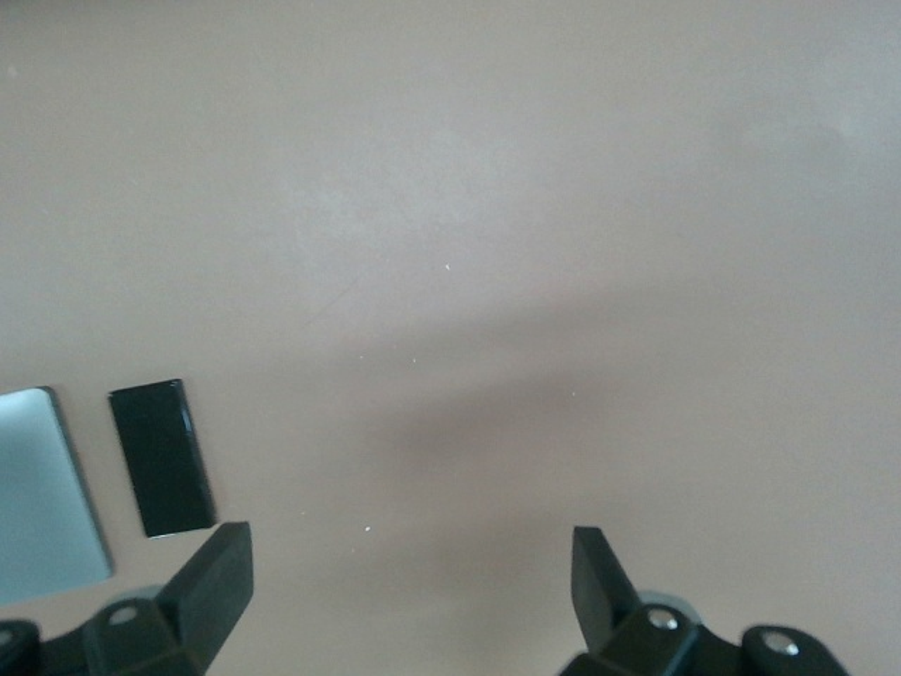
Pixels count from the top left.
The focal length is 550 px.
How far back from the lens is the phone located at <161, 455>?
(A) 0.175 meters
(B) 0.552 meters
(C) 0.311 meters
(B)

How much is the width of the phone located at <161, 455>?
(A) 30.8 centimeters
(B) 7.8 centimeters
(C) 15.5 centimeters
(B)

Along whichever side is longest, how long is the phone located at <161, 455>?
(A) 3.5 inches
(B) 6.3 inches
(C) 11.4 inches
(B)

